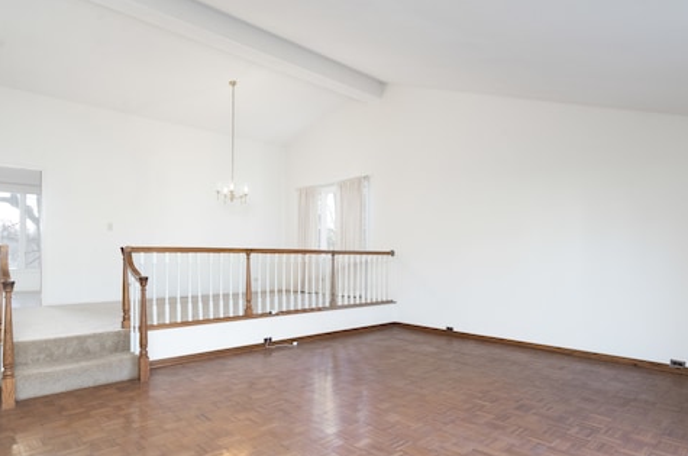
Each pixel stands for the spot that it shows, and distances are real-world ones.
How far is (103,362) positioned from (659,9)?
15.2 ft

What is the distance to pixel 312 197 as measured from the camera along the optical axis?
8.57 m

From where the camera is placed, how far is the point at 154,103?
271 inches

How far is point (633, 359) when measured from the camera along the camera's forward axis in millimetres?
4731

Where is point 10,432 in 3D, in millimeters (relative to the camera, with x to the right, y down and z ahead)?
(-2189, 1346, 2777)

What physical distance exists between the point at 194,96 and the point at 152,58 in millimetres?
1076

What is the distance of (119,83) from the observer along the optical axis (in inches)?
246

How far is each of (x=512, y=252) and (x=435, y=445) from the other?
371 centimetres

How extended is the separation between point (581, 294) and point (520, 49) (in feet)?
10.2

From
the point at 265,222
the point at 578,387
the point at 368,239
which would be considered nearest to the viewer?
the point at 578,387

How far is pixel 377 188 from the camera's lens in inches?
295

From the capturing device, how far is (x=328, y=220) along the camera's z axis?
8366mm

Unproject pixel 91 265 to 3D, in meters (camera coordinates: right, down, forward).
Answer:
(-3.78, 0.58, 6.50)

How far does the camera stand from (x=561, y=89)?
4.33 meters

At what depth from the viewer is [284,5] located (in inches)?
157

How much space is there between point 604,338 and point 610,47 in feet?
11.3

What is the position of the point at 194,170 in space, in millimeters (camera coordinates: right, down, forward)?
(-2646, -1005, 7817)

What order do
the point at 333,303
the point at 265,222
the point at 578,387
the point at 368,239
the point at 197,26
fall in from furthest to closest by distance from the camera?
the point at 265,222, the point at 368,239, the point at 333,303, the point at 197,26, the point at 578,387

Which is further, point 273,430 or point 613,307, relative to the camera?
point 613,307

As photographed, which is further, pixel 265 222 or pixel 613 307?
pixel 265 222

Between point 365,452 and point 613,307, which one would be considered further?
point 613,307

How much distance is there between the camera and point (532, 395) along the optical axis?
361 cm

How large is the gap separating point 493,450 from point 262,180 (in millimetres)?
7228
